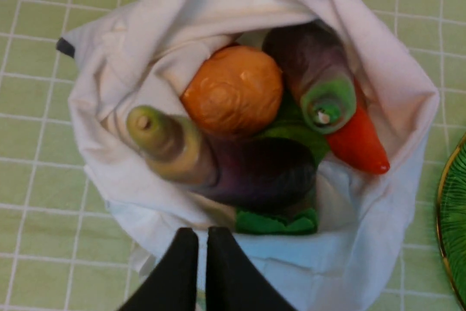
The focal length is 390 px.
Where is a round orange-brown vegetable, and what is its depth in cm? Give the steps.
Location: (232, 88)
Edges: (199, 68), (274, 118)
Size in pixels = √((274 − 199)² + (118 − 68)²) = 90 px
True size ≈ 5.8 cm
Depth = focal length × true size ÷ size in pixels = 390 × 5.8 ÷ 90 = 25.1 cm
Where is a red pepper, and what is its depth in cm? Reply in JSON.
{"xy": [358, 143], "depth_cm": 21.2}
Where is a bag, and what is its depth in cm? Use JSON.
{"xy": [370, 258], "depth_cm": 22.4}
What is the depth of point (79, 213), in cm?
35.5
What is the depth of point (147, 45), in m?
0.24
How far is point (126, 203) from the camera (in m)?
0.23
